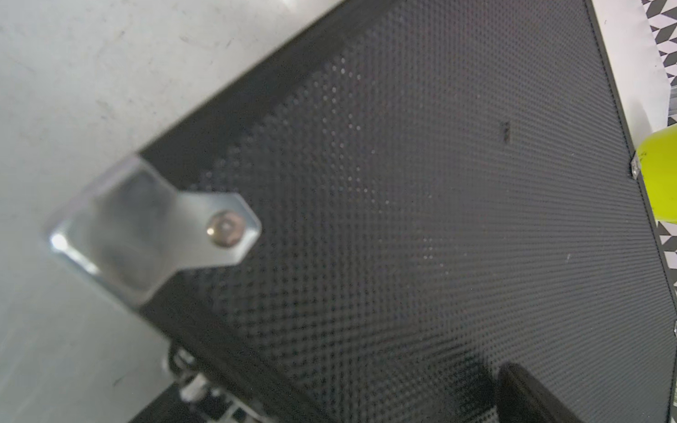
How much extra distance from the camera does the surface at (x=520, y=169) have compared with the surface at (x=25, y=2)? 4.3 centimetres farther.
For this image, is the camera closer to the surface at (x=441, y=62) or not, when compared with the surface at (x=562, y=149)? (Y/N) Y.
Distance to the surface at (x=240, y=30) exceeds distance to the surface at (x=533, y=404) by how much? 3.3 centimetres behind.
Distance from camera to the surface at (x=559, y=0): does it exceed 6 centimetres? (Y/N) Y.
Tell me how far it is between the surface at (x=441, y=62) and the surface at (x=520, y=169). Estimated: 5.1 centimetres.
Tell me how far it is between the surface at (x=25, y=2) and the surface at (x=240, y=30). I get 6.1 centimetres.
